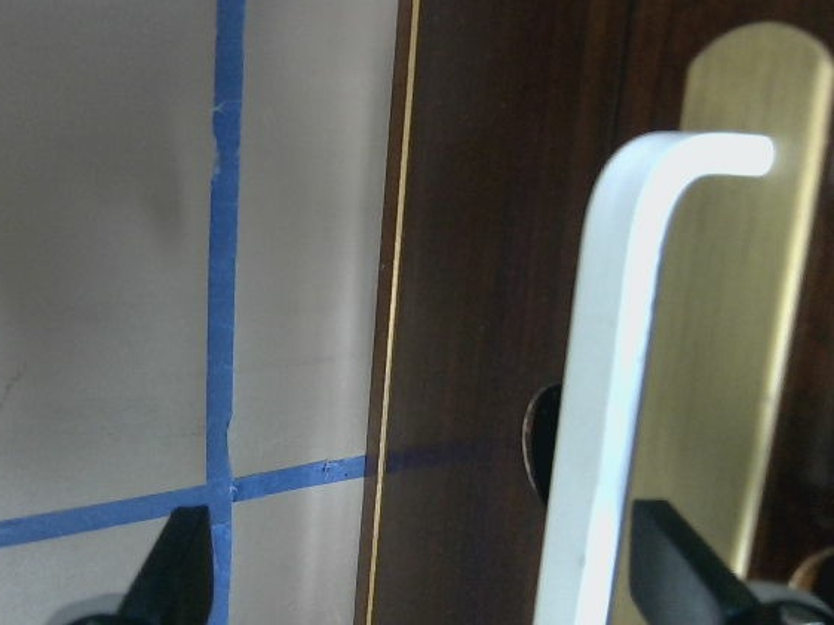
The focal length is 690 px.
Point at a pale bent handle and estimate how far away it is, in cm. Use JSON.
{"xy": [641, 186], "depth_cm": 12.0}
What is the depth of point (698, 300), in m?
0.140
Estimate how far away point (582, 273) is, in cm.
12.9
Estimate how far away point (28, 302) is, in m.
0.226
